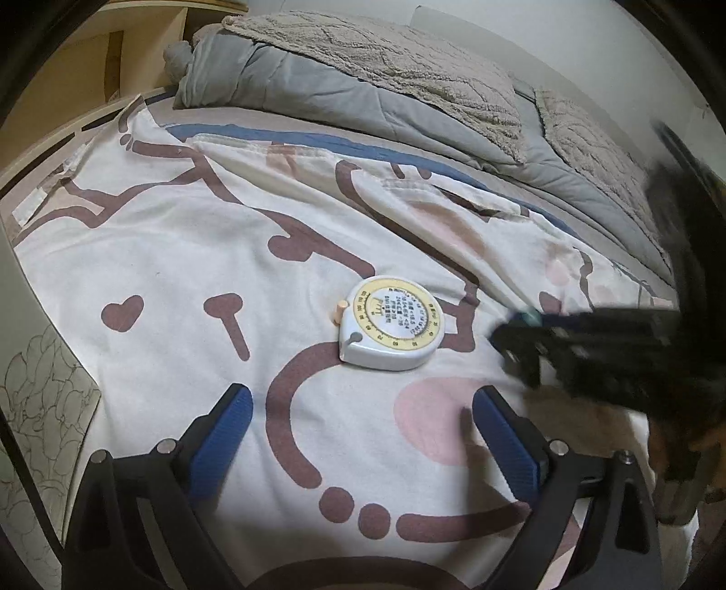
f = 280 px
> How far away does the spot at (382, 128) sit from the point where this was shot?
1: 236 millimetres 2: 414 millimetres 3: 135 millimetres
2
> does the patterned sheet at pixel (181, 253) sit further than 300 millimetres away from the lens
1: Yes 2: No
2
> Less than 59 millimetres from the camera: is that where the tape measure at pixel (391, 328) is?
1: Yes 2: No
2
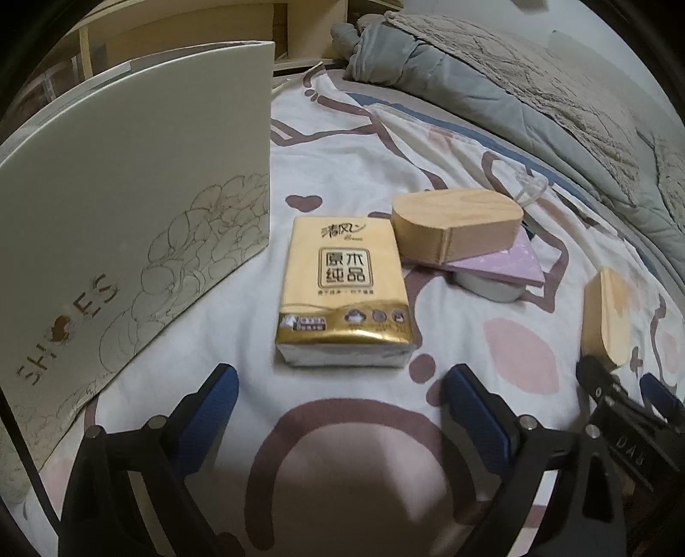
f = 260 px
> How far away does the purple card at pixel (501, 264) sit from the point where this was shot?
1: 244 millimetres 2: 131 millimetres 3: 842 millimetres 4: 453 millimetres
2
> does the spot at (407, 131) sit further than 290 millimetres away from the lens
1: No 2: Yes
1
> Less than 200 millimetres from the camera: is that where the sheet at pixel (240, 339) is?
1: Yes 2: No
1
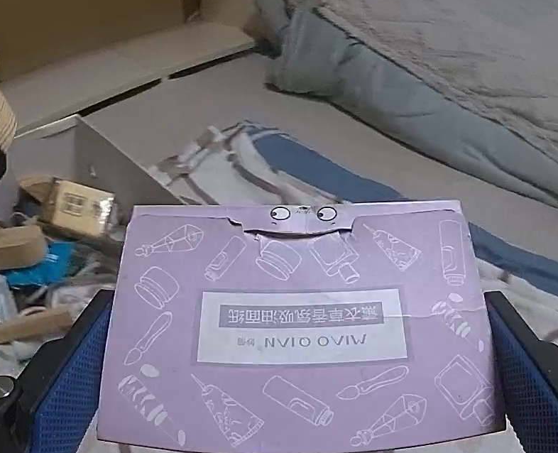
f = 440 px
> How far away does the flat purple box at pixel (299, 325) sit from the point where this was shot?
1: 49 millimetres 2: 202 millimetres 3: 99 millimetres
3
> does the spot at (273, 446) sit further than 55 millimetres away from the lens
1: Yes 2: No
1
> Less than 200 millimetres from the camera: is that where the spot at (424, 203) is?
1: No 2: Yes
2
